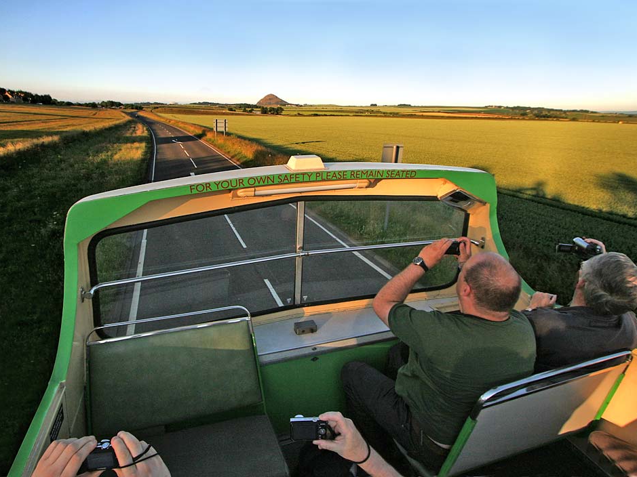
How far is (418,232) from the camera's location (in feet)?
12.1

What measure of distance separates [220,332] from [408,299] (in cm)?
180

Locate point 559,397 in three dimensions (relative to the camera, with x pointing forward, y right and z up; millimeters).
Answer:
(2168, 1278, -844)

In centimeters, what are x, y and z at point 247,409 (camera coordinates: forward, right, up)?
(259, -45, -110)

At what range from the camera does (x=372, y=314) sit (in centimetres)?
337

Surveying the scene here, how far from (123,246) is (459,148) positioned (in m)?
37.9

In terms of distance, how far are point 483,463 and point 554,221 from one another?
14680 millimetres

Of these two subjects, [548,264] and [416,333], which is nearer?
[416,333]

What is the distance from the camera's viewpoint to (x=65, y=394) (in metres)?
2.04

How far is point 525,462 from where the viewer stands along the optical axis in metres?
2.65

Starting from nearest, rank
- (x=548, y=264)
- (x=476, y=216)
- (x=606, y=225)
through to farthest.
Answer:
1. (x=476, y=216)
2. (x=548, y=264)
3. (x=606, y=225)

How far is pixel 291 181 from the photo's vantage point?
2550 mm

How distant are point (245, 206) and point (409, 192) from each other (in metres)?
1.28

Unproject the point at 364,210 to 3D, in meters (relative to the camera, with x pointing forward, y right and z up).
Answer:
(3.54, 0.40, 0.25)

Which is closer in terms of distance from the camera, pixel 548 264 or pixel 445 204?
pixel 445 204

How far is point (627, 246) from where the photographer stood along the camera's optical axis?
40.3 ft

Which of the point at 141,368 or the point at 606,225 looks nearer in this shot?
the point at 141,368

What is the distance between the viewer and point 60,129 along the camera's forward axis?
151ft

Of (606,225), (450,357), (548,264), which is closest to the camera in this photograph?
(450,357)

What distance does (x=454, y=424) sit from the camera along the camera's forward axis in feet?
6.80

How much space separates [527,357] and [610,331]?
0.72 metres

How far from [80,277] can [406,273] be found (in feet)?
6.14

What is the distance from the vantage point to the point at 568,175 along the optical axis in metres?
26.3
